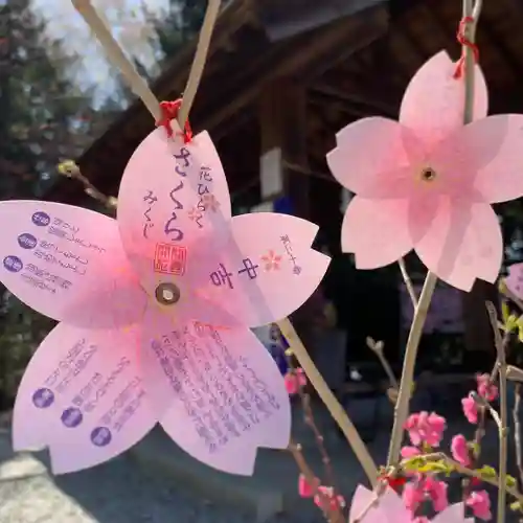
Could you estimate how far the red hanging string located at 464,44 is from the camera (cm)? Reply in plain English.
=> The depth is 69.2 centimetres.
